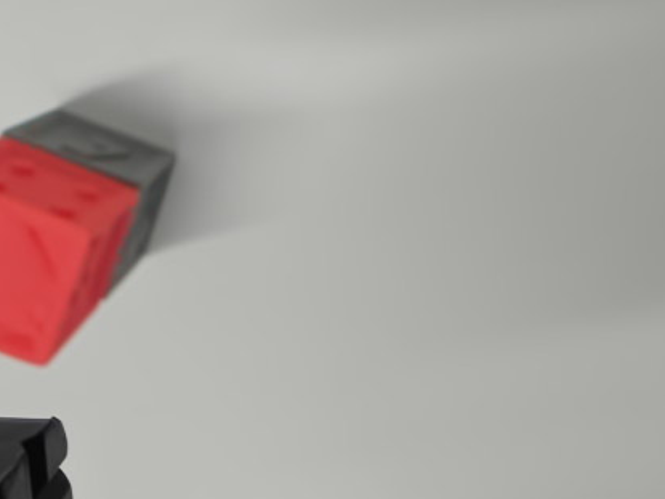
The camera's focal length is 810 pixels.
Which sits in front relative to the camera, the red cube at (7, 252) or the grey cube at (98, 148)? the red cube
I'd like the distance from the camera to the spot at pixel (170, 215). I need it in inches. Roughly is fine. roughly 15 inches
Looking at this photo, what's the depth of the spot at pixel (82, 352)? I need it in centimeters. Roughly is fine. roughly 41 centimeters
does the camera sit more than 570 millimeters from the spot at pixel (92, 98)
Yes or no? no
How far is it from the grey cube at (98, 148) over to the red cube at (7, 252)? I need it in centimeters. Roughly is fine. roughly 8 centimeters
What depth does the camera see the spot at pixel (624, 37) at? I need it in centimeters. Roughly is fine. roughly 34 centimeters
